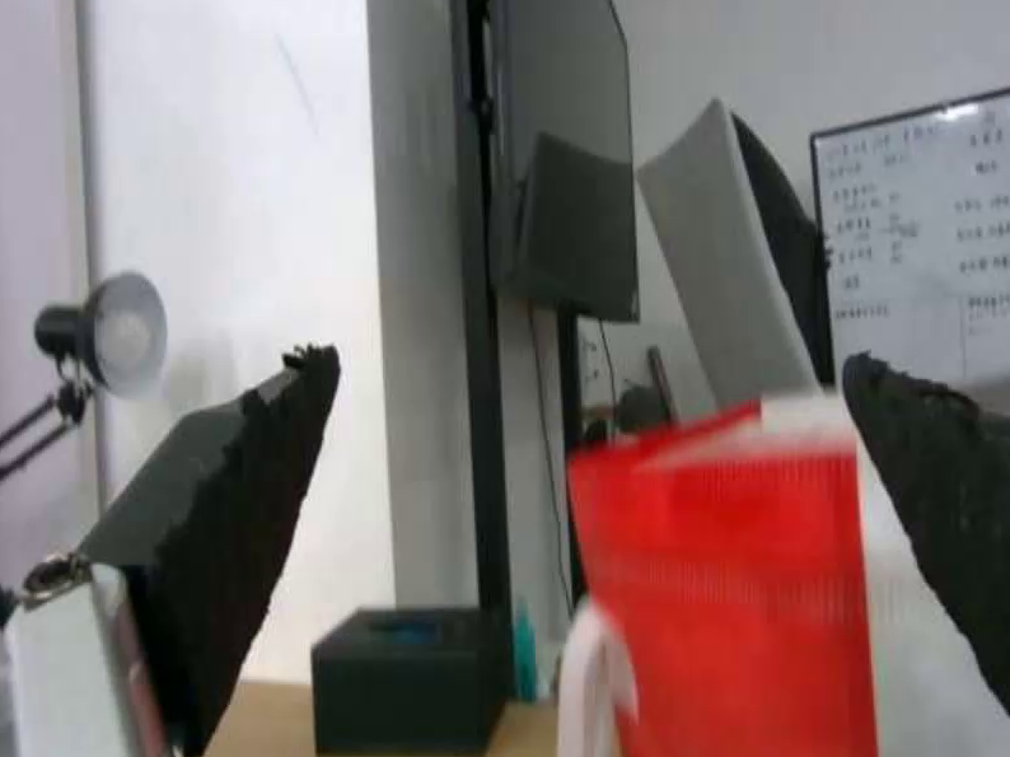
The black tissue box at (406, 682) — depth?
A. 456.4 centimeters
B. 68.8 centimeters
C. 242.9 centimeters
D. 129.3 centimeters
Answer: B
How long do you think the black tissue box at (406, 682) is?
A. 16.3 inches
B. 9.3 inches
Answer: B
